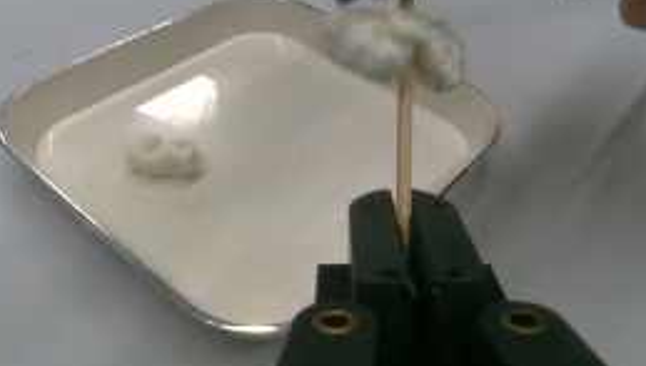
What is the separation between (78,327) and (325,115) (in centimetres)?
12.7

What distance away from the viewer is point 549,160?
22.9 cm

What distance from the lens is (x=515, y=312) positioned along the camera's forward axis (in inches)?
2.69

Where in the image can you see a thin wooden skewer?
(405, 130)

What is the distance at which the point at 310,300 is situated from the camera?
0.562 ft

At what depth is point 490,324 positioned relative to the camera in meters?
0.066

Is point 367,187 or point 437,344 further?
point 367,187

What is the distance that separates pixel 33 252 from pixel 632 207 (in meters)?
0.222

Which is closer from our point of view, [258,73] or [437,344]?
[437,344]

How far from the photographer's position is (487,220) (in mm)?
202

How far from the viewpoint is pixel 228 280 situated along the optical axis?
6.88 inches

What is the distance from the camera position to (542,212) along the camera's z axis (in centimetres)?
20.7

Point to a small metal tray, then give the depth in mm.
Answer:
(66, 93), 221 mm

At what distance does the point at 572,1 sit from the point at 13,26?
0.318 metres

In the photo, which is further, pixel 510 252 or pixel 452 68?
pixel 510 252

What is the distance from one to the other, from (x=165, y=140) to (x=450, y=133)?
0.114m

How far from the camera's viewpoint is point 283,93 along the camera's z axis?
245 millimetres

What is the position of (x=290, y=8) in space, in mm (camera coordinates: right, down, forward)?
(-16, -86, 272)

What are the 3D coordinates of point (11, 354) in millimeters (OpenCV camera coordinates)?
(-89, 49, 155)
